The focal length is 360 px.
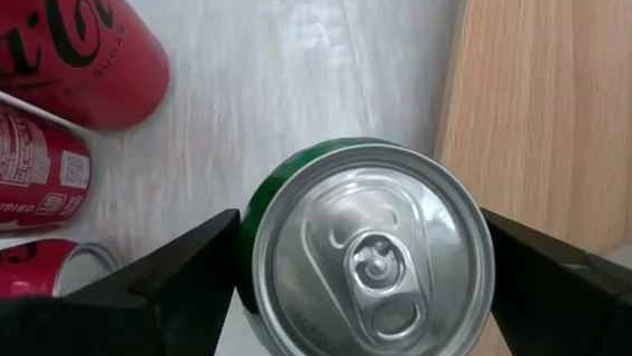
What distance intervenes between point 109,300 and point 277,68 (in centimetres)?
17.5

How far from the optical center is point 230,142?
0.673 feet

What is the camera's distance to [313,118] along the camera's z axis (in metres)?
0.21

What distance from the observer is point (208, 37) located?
8.41 inches

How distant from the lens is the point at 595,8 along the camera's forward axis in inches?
6.74

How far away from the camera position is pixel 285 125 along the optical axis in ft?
0.68

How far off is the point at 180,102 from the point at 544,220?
195 millimetres

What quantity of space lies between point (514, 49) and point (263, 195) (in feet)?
0.49

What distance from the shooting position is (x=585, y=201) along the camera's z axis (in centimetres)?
15.8

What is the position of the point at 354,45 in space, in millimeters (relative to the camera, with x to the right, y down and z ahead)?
(23, -79, 214)

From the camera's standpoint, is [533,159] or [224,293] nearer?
[224,293]

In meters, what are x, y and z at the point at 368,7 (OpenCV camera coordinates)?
(0.032, -0.104, 0.218)

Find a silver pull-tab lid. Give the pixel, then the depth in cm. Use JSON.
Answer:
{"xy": [372, 254], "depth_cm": 8.0}

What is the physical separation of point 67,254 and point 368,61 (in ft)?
0.58

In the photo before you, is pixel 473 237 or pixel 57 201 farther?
pixel 57 201

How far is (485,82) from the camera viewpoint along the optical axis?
16.6 cm

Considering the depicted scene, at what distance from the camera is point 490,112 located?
16.4 cm
